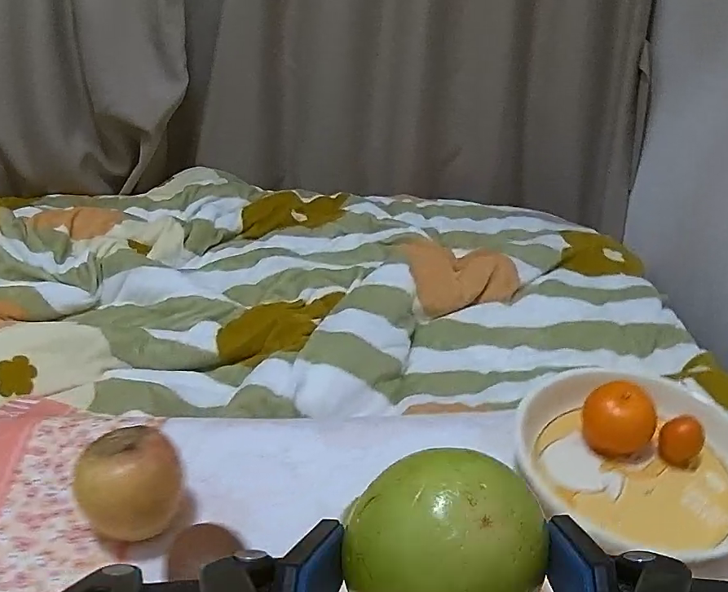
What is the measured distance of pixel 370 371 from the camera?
2.565 feet

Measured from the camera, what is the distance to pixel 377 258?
1114 mm

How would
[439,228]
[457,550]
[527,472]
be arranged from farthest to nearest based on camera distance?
[439,228], [527,472], [457,550]

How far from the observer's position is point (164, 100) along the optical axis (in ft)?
4.169

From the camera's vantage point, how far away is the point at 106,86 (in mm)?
1254

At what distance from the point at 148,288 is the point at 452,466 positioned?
3.005ft

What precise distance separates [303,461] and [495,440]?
0.471 feet

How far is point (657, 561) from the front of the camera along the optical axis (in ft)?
0.309

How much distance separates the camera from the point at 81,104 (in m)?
1.307

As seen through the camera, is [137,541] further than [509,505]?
Yes

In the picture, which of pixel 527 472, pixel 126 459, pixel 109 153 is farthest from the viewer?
pixel 109 153

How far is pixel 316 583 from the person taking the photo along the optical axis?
0.112 meters

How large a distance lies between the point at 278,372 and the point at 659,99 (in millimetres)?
1117

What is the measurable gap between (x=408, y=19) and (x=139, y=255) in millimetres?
820

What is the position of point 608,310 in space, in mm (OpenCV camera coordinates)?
(416, 17, 985)

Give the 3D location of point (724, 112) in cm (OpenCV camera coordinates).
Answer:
(70.2, -40.0, 103.8)

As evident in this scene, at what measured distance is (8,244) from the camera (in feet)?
3.239

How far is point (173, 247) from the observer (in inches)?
44.61

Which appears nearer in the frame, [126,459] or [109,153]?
[126,459]

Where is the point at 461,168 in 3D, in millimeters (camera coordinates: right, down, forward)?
(247, -338, 1561)

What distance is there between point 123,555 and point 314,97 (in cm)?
129.7

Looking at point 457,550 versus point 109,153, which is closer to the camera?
point 457,550

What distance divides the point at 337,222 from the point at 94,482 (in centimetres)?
96.5
